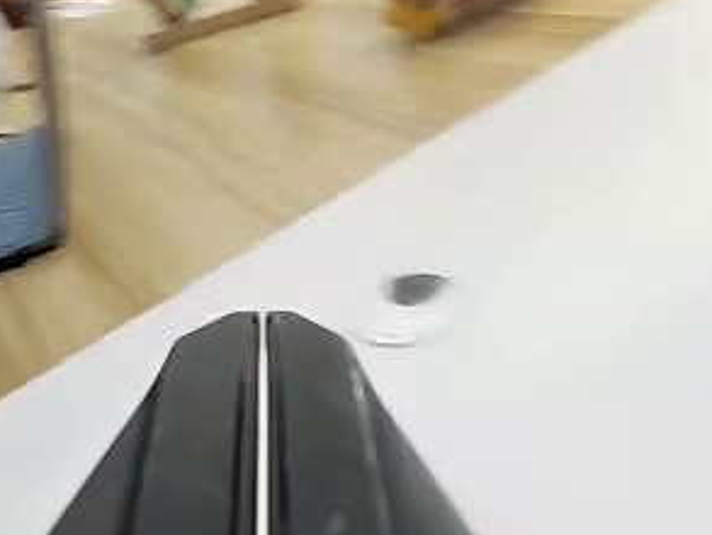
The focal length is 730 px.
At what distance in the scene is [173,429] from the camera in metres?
0.071

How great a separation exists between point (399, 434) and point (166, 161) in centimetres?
49.0

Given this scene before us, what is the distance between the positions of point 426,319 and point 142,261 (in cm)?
18.7

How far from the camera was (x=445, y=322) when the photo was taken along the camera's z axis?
0.329m

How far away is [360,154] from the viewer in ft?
1.540

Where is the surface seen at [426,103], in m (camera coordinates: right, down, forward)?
(0.046, -0.110, 0.505)

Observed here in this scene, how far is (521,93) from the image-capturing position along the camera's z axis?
0.478 meters

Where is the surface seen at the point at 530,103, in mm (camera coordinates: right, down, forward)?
(103, -99, 464)

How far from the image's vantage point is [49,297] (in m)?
0.418

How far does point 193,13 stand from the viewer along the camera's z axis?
2.595 feet

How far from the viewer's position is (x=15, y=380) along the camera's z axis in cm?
36.3

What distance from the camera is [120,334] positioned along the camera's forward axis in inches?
14.55

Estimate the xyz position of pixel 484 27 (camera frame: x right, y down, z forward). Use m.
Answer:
(0.097, -0.185, 0.589)

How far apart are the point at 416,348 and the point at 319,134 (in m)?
0.230

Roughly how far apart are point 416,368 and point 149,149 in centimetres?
33.5

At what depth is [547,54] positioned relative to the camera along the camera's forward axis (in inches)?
20.56
